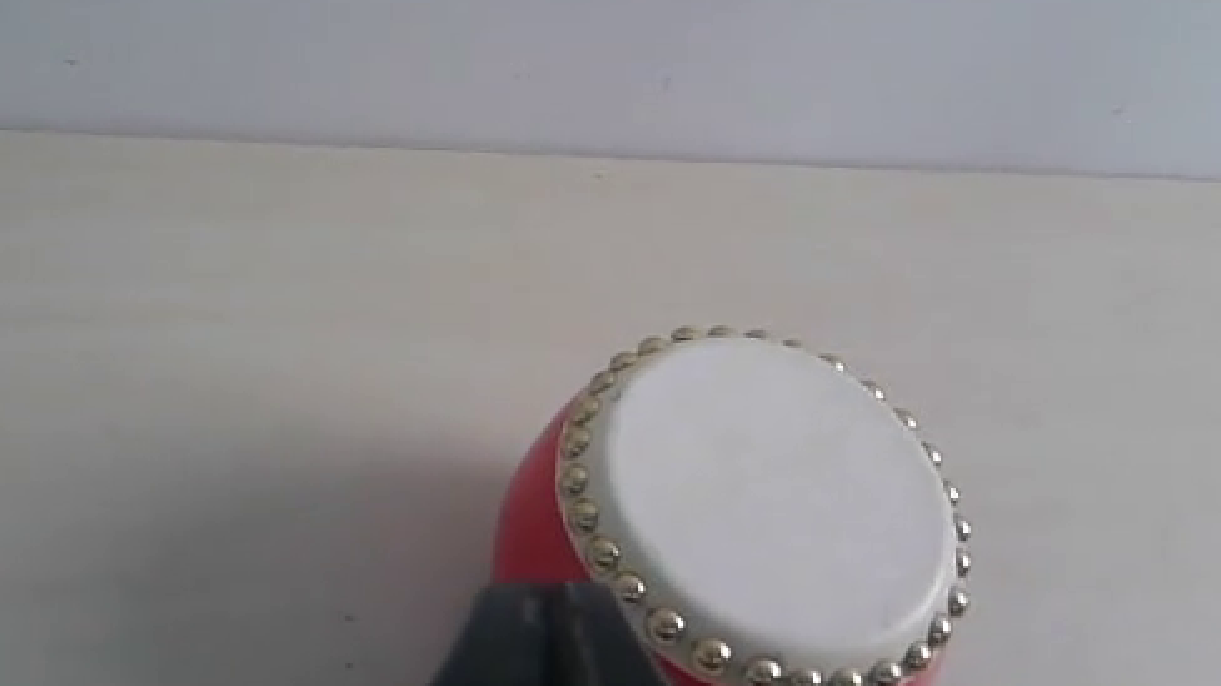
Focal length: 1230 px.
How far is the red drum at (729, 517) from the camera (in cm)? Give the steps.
Physical size ~ 12.6 cm
Edges: (579, 395), (929, 679)
Size in the image = sqrt((929 - 579)**2 + (679 - 395)**2) = 451 px
Depth = focal length * physical size / size in the image = 1230 * 12.6 / 451 = 34.4 cm
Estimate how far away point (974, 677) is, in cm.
45.8
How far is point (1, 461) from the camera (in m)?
0.42
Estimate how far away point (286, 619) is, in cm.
41.1
